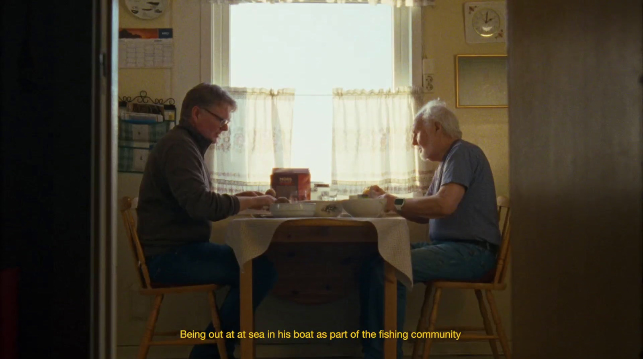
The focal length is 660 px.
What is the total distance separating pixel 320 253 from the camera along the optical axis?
3189 mm

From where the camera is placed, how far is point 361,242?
10.2ft

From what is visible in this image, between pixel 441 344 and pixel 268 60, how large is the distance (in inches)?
66.3

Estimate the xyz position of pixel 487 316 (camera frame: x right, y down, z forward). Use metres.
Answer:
(0.72, 0.59, 2.86)

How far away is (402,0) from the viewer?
330 cm

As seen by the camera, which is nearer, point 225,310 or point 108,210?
point 108,210

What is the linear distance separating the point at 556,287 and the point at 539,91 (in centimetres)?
24

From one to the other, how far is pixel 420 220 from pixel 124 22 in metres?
1.74

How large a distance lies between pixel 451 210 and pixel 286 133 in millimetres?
1032

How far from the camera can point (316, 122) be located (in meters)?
3.40

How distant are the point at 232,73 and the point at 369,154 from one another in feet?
2.69

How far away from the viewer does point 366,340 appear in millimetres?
2564

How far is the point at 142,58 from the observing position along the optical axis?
128 inches

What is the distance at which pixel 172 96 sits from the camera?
10.7 ft

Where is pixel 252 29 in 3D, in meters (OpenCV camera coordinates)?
(-0.36, -0.78, 3.43)

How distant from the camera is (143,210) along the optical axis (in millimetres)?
2533

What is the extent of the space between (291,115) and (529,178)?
2481mm

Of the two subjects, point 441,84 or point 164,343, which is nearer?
point 164,343

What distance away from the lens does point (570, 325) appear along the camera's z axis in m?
0.76

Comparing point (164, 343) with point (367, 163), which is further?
point (367, 163)

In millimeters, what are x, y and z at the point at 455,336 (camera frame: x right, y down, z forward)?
(607, 712, 3000)

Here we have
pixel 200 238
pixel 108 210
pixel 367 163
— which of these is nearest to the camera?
pixel 108 210

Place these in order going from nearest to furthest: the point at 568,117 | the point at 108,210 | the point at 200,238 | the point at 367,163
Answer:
1. the point at 568,117
2. the point at 108,210
3. the point at 200,238
4. the point at 367,163
